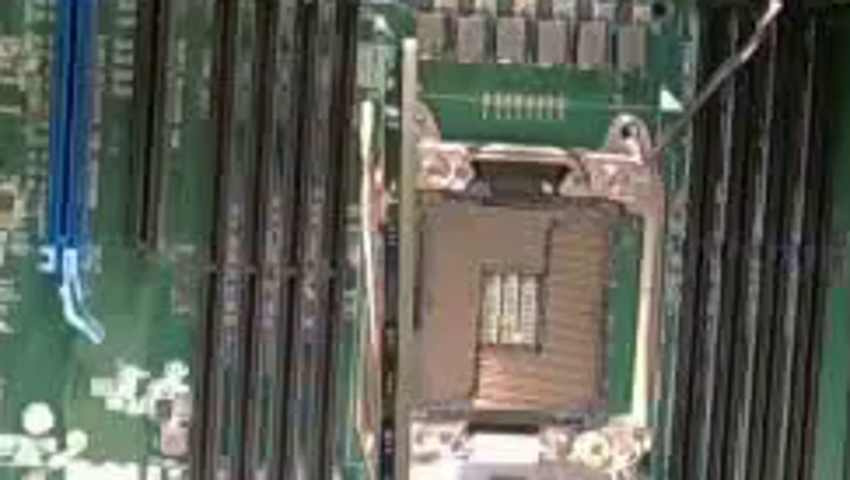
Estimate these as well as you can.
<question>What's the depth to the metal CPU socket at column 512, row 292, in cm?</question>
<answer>35.4 centimetres</answer>
